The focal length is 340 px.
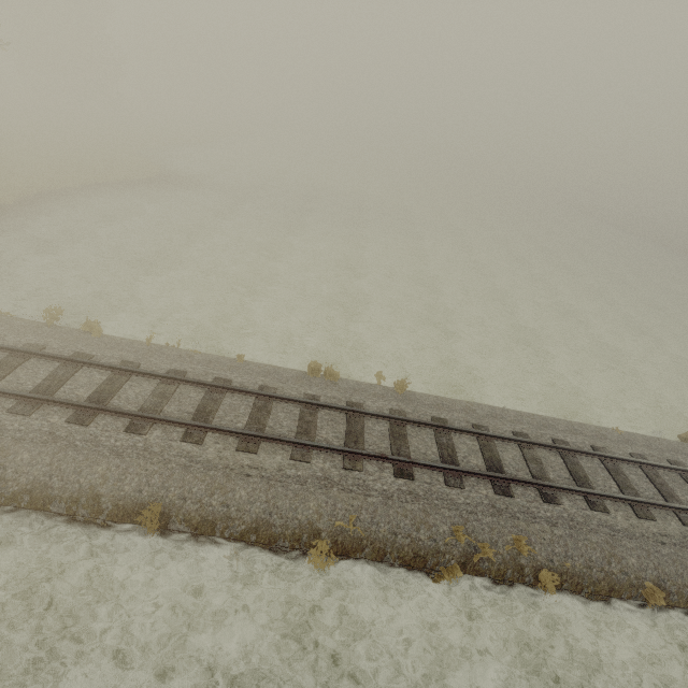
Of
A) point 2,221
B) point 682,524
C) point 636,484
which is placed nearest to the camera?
point 682,524

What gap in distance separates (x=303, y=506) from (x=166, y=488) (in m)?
3.22

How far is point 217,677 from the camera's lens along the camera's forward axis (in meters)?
6.44

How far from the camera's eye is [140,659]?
6.43m

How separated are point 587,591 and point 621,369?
15296mm

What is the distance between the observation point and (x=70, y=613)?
22.2 feet

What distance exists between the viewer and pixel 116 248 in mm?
18328

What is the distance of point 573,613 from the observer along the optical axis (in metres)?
8.47

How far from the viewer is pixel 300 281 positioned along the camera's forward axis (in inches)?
795

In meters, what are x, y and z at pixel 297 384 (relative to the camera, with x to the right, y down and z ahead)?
(-1.56, 1.35, 11.50)

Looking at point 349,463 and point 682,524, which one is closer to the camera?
point 349,463

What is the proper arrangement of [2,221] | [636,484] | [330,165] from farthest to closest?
[330,165], [2,221], [636,484]

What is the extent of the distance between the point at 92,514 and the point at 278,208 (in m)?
26.8

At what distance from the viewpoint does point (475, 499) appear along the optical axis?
9.16 metres

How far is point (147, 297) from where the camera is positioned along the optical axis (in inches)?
616

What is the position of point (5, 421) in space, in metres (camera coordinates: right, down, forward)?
(-8.17, 1.88, 8.31)

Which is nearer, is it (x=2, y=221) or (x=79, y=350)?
(x=79, y=350)

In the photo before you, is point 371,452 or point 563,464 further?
point 563,464

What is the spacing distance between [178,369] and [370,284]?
13770mm

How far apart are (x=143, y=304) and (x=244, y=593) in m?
12.4

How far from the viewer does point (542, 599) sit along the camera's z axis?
8.41 m
